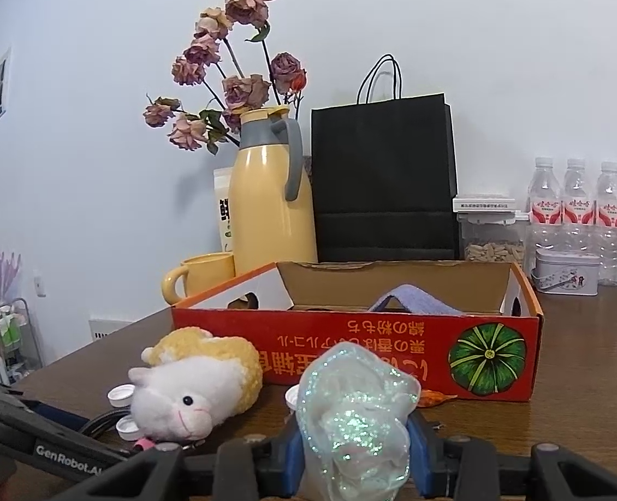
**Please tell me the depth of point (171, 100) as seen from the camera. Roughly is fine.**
31in

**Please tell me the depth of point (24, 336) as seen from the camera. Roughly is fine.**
61in

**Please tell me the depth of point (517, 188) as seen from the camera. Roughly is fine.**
27in

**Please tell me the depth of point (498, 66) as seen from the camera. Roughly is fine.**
26in

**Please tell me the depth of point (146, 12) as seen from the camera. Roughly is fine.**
40in

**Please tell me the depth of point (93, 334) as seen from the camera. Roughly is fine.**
52in

